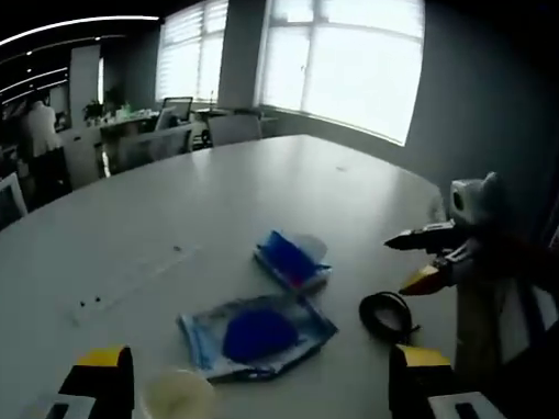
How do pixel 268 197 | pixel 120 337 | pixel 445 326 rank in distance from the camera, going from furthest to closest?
pixel 268 197, pixel 445 326, pixel 120 337

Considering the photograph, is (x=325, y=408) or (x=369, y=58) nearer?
(x=325, y=408)

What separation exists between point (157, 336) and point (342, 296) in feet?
1.06

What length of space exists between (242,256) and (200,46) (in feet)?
11.63

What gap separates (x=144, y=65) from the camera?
129.41 inches

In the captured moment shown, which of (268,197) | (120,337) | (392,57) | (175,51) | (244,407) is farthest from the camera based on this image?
(175,51)

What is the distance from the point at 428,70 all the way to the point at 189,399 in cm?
228.3

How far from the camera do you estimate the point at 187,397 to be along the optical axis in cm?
16.3

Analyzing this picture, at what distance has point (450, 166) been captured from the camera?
1573 mm

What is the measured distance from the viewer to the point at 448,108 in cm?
141.2

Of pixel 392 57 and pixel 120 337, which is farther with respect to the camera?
pixel 392 57

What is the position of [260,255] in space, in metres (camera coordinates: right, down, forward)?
(-0.038, 0.092, 0.462)

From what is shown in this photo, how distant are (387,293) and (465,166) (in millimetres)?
1821

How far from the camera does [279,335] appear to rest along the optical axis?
31.5cm

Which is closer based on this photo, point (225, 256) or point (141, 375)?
point (141, 375)

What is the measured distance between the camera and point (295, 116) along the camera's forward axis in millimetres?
2356

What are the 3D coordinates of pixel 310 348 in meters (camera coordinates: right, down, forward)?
(0.047, 0.203, 0.298)

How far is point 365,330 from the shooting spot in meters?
0.33

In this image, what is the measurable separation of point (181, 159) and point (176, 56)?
343.5 centimetres

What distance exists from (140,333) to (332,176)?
839 mm

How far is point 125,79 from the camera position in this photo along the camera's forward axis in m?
3.56

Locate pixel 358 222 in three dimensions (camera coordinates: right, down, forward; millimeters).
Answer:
(222, 32, 627)

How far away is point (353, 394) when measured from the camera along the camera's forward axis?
23.1cm
